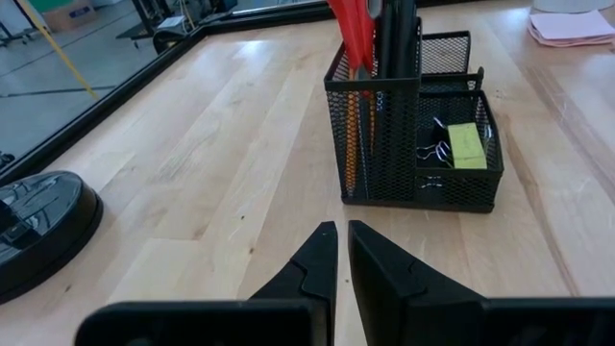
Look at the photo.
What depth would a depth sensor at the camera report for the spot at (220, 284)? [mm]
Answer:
205
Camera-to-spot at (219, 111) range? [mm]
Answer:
395
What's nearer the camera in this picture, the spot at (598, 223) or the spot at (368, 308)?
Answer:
spot at (368, 308)
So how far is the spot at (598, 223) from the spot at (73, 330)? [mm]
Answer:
338
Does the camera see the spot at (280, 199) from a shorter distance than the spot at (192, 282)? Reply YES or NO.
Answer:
NO.
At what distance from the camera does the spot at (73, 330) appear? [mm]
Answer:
199
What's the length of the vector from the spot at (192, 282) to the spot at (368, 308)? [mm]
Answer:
165
